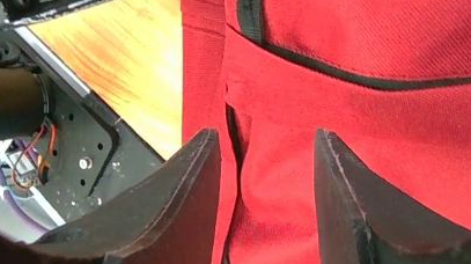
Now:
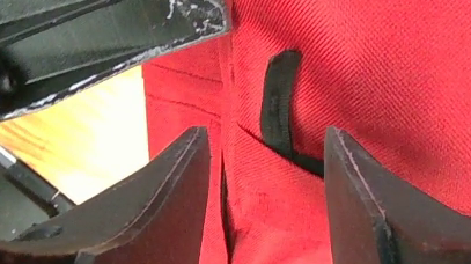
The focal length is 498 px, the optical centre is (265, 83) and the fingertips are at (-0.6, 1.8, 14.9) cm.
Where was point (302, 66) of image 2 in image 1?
out of view
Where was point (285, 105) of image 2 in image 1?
[256, 1]
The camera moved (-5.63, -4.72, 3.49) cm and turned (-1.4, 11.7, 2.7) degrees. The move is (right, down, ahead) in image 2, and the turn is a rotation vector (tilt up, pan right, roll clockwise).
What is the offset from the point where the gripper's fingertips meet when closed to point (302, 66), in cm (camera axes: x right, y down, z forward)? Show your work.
Match in image 1: out of view, so can't triangulate
Depth ~ 16.9 cm
Right of the camera = (x - centre x) * depth / focal length = (302 - 265) * 16.9 / 498 = 1.3 cm
Down from the camera = (y - centre y) * depth / focal length = (66 - 83) * 16.9 / 498 = -0.6 cm
From the fingertips = (right, down, depth) - fingertips = (1.3, -0.6, 16.9) - (-0.6, 1.8, 14.9) = (1.9, -2.4, 2.0) cm
If I closed now, would that point be between the fingertips? no
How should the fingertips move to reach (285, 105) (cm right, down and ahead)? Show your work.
Match in image 1: (256, 1)
Lens distortion: small
Without the rotation = (256, 1) rotated by (1.4, -11.7, -2.7) degrees = (148, -11)
Parallax in x = 148 - 285 = -137 px
Pixels from centre = 148 - 265 = -117 px
Depth = (focal length * move right - pixels from centre * move ahead) / parallax = (498 * (-5.63) - (-117) * 3.49) / (-137) = (-2803.74 - (-408.33)) / (-137) = -2395.41 / (-137) = 17.5 cm
Right of the camera = (x - centre x) * depth / focal length = (285 - 265) * 17.5 / 498 = 0.7 cm
Down from the camera = (y - centre y) * depth / focal length = (105 - 83) * 17.5 / 498 = 0.8 cm
From the fingertips = (right, down, depth) - fingertips = (0.7, 0.8, 17.5) - (-0.6, 1.8, 14.9) = (1.3, -1.0, 2.6) cm
If I closed now, would that point be between the fingertips? no
